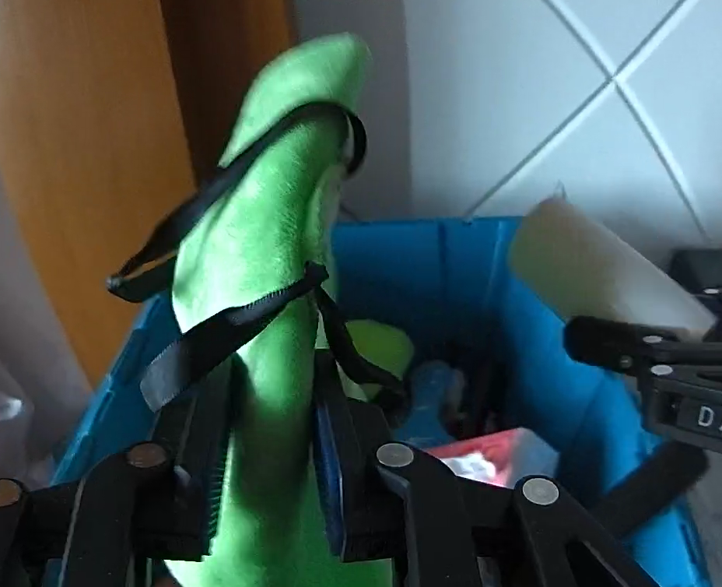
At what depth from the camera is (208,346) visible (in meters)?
0.099

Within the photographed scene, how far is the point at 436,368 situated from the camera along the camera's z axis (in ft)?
1.982

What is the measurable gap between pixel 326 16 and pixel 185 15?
0.181 meters

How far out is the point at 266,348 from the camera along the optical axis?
10.6cm

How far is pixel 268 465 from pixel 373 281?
18.29 inches

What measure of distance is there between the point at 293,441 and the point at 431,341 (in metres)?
0.519

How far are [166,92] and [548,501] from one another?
0.500m

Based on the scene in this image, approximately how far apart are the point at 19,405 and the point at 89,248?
51.1 centimetres

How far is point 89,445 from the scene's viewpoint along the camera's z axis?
0.277 m

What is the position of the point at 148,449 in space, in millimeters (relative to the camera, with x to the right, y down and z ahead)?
(-37, 29, 77)

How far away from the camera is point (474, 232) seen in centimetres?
53.1

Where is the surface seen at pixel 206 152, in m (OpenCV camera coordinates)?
(-0.176, -0.163, 0.517)

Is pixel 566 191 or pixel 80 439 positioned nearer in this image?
pixel 80 439

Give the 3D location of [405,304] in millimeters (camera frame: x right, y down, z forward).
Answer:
(54, 14, 579)

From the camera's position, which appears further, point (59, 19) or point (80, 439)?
point (59, 19)

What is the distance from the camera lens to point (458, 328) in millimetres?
601

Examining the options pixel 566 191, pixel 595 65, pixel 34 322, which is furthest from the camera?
pixel 34 322

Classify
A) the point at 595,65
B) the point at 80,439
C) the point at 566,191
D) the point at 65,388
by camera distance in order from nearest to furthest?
the point at 80,439, the point at 595,65, the point at 566,191, the point at 65,388

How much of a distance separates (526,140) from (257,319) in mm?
604

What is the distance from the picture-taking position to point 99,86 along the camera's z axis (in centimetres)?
43.5

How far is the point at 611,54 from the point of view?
20.76 inches

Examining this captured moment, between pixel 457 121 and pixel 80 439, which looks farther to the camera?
pixel 457 121

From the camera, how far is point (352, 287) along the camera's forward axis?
0.565 meters
